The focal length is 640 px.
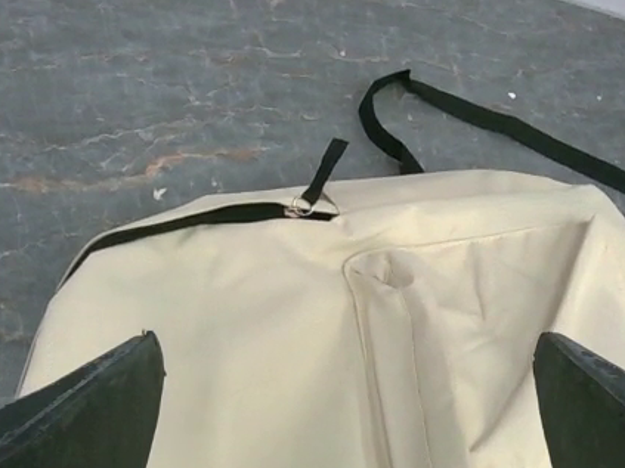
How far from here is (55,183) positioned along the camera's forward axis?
0.427 m

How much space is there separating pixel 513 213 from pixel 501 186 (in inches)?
1.12

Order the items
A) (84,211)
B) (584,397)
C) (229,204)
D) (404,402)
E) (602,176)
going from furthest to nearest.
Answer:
(602,176) → (84,211) → (229,204) → (404,402) → (584,397)

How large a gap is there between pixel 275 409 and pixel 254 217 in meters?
0.106

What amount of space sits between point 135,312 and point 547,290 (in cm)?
22.8

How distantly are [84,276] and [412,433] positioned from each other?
0.584 ft

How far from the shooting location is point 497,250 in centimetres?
37.8

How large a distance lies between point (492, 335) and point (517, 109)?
29.1 centimetres

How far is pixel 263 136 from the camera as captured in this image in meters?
0.483

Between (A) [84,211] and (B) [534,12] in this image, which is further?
(B) [534,12]

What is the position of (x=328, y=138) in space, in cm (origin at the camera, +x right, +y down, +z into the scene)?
(1.3, -7.3, 49.7)

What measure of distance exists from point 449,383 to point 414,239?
96 mm

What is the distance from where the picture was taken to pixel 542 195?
40.8cm

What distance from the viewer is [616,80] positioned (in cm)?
61.4

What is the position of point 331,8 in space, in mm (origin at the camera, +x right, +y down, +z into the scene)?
(18, -195, 564)

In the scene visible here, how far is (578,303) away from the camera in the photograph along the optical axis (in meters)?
0.359

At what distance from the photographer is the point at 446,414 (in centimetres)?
30.3

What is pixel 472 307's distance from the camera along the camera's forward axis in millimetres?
347

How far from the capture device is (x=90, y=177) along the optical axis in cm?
43.5

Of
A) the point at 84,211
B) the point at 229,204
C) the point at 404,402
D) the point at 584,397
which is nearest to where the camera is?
the point at 584,397

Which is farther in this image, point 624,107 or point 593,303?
point 624,107

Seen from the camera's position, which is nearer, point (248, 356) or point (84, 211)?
point (248, 356)

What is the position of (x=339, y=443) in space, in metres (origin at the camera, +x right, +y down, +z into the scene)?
(0.014, 0.107, 0.321)
